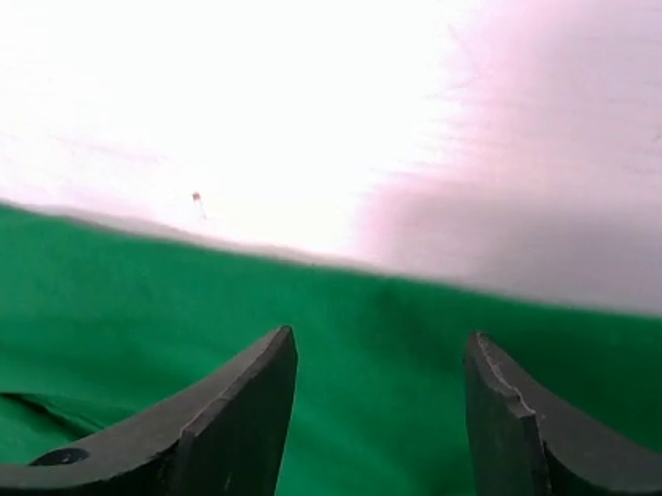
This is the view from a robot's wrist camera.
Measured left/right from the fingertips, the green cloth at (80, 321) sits 14 centimeters left.
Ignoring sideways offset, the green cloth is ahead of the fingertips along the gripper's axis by 7 centimeters.
